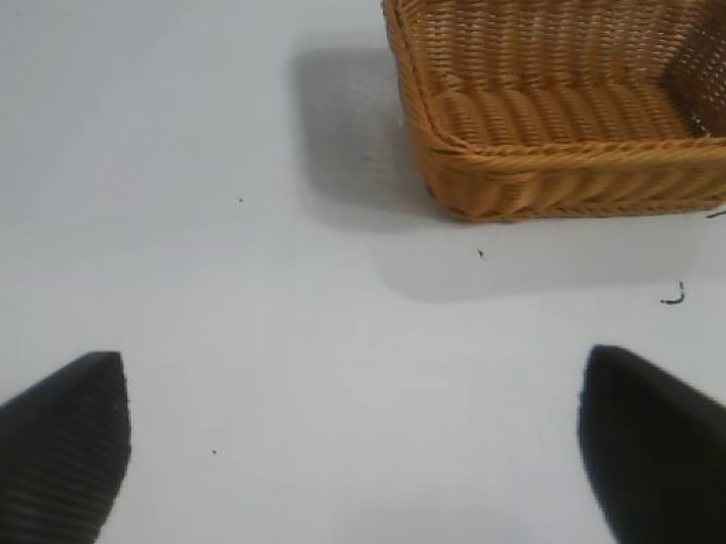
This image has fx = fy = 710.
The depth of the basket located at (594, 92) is 554mm.
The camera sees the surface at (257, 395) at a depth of 392mm.
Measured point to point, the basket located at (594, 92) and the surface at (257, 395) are 357mm apart.
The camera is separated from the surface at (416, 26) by 504mm.
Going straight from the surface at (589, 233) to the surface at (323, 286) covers 186mm.
